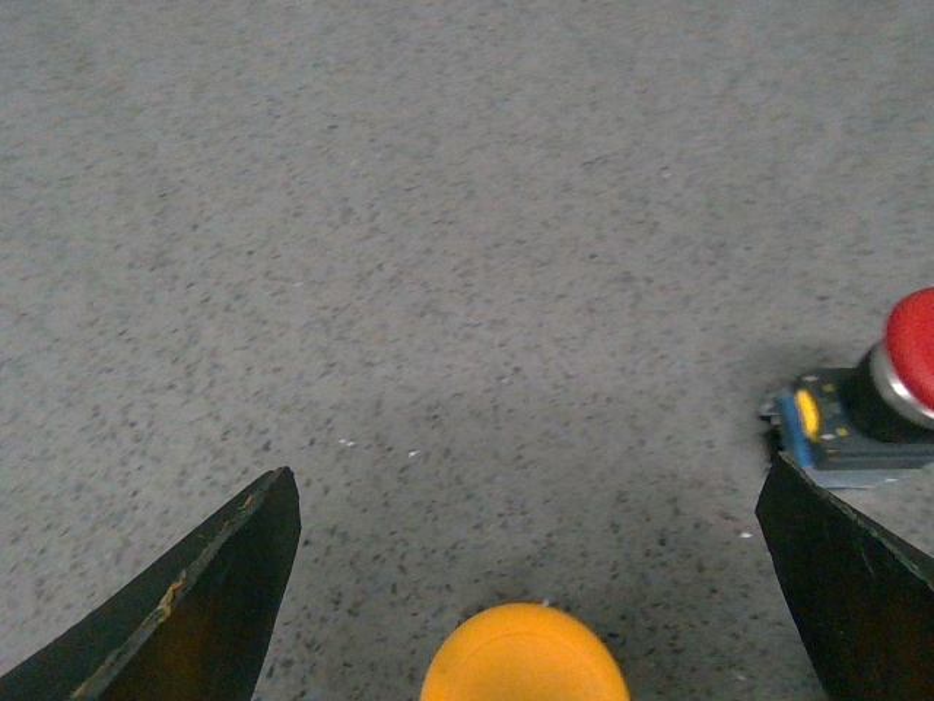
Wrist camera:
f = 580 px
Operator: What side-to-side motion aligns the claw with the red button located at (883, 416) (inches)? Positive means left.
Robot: -4
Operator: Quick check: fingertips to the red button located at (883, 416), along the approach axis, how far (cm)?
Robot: 4
